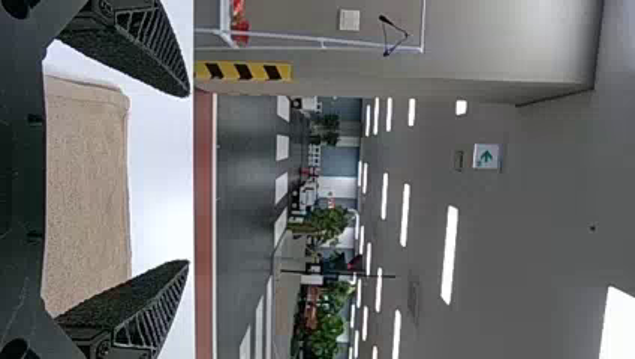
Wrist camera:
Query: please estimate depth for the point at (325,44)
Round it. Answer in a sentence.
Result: The picture puts the point at (325,44) at a depth of 2.0 meters.
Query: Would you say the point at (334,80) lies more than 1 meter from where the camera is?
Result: yes
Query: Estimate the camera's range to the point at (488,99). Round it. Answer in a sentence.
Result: The point at (488,99) appears at a camera distance of 2.6 meters.
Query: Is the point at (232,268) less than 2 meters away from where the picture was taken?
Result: no
